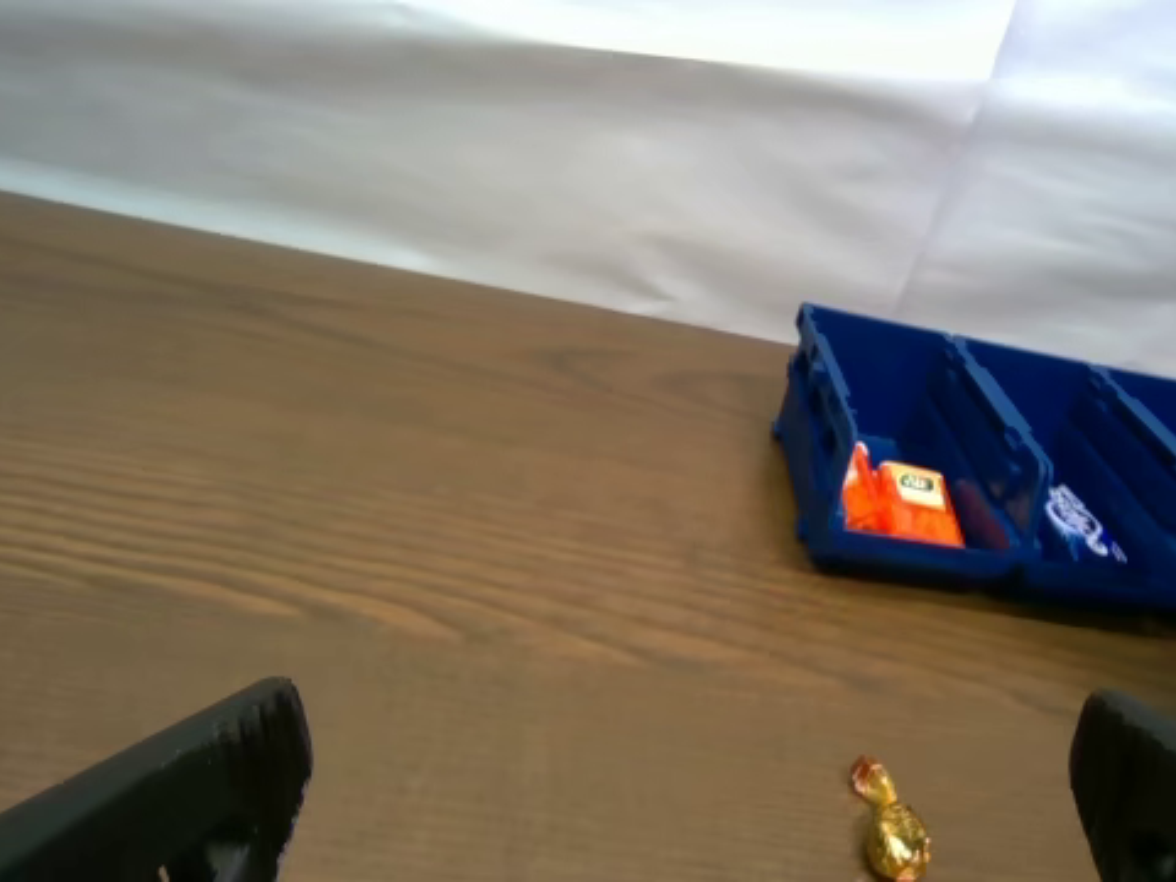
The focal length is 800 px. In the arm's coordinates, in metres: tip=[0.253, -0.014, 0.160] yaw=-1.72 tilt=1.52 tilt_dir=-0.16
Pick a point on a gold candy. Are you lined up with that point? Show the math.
Gold candy: pixel (895, 841)
Going straight down, the gripper lands: below the image
Offset right in the image ≈ 0.105 m
Offset up in the image ≈ 0.104 m
Image right, in the arm's axes = (cos(yaw), sin(yaw)) = (cos(-1.72), sin(-1.72)) = (-0.149, -0.989)
Image up, in the arm's axes = (-sin(yaw), cos(yaw)) = (0.989, -0.149)
Move = offset right × image right + offset up × image up = 0.105 × (-0.149, -0.989) + 0.104 × (0.989, -0.149) = (0.087, -0.119) m
New position = tip + move = (0.253, -0.014) + (0.087, -0.119) = (0.340, -0.133) m
Distance to move = √(0.087² + (-0.119)²) = 0.147 m
Lined up (within 0.02 m)? 0.147 ≥ 0.02, so no
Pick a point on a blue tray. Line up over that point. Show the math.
Blue tray: pixel (1167, 476)
Going straight down, the gripper lands: below the image
Offset right in the image ≈ 0.269 m
Offset up in the image ≈ 0.305 m
Image right, in the arm's axes = (cos(yaw), sin(yaw)) = (cos(-1.72), sin(-1.72)) = (-0.149, -0.989)
Image up, in the arm's axes = (-sin(yaw), cos(yaw)) = (0.989, -0.149)
Move = offset right × image right + offset up × image up = 0.269 × (-0.149, -0.989) + 0.305 × (0.989, -0.149) = (0.262, -0.311) m
New position = tip + move = (0.253, -0.014) + (0.262, -0.311) = (0.515, -0.325) m
Distance to move = √(0.262² + (-0.311)²) = 0.407 m
Lined up before moving (within 0.02 m)? 0.407 ≥ 0.02, so no
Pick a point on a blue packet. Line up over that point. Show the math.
Blue packet: pixel (1074, 535)
Going straight down, the gripper lands: below the image
Offset right in the image ≈ 0.222 m
Offset up in the image ≈ 0.280 m
Image right, in the arm's axes = (cos(yaw), sin(yaw)) = (cos(-1.72), sin(-1.72)) = (-0.149, -0.989)
Image up, in the arm's axes = (-sin(yaw), cos(yaw)) = (0.989, -0.149)
Move = offset right × image right + offset up × image up = 0.222 × (-0.149, -0.989) + 0.280 × (0.989, -0.149) = (0.244, -0.261) m
New position = tip + move = (0.253, -0.014) + (0.244, -0.261) = (0.497, -0.275) m
Distance to move = √(0.244² + (-0.261)²) = 0.357 m
Lined up before moving (within 0.02 m)? 0.357 ≥ 0.02, so no
